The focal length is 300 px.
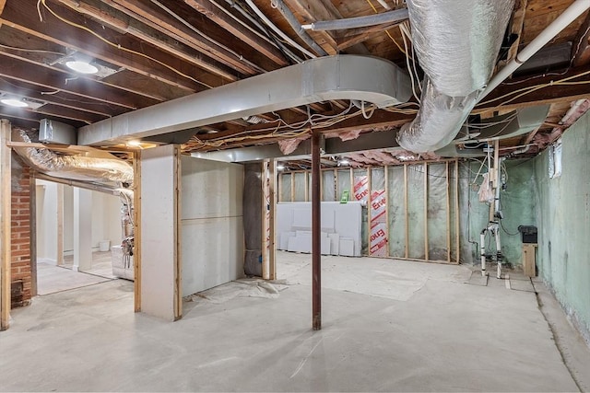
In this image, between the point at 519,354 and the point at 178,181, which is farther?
the point at 178,181

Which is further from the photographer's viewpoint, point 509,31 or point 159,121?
point 159,121

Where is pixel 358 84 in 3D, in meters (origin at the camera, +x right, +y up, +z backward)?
(0.37, 0.65, -1.76)

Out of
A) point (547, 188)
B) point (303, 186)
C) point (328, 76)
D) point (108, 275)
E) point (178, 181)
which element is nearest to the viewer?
point (328, 76)

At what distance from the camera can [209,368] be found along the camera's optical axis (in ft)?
7.50

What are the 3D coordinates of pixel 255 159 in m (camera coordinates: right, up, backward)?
(-0.60, 0.56, -4.62)

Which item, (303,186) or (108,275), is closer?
(108,275)

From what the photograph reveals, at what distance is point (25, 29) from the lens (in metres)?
1.55

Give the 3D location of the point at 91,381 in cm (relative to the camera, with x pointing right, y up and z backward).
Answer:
(-143, -130, -213)

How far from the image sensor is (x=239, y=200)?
16.3 feet

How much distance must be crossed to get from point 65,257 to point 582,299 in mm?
9061

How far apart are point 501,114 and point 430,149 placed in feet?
3.20

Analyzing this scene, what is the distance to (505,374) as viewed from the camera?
2186 millimetres

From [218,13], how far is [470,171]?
235 inches

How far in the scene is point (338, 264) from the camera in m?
6.03

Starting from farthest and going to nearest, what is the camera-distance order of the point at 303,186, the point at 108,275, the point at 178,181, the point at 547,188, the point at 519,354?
the point at 303,186, the point at 108,275, the point at 547,188, the point at 178,181, the point at 519,354

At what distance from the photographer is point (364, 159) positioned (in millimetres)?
6062

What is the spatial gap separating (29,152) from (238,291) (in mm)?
2976

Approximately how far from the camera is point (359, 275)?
5133mm

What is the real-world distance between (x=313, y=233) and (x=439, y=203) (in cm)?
425

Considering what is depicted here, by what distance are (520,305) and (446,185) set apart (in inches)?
118

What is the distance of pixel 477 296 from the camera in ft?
13.0

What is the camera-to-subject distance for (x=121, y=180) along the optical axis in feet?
15.4
